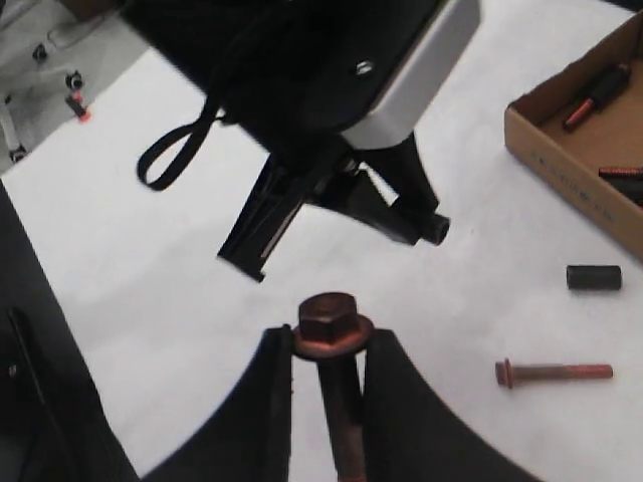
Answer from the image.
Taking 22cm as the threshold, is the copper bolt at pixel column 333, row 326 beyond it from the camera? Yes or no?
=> no
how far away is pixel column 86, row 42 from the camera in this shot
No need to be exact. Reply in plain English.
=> Roughly 229cm from the viewpoint.
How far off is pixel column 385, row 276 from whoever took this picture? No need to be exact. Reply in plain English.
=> Approximately 43cm.
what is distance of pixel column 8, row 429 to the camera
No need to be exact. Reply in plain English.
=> About 48cm from the camera.
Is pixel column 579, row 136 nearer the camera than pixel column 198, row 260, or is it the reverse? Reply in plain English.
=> Pretty sure it's pixel column 579, row 136.
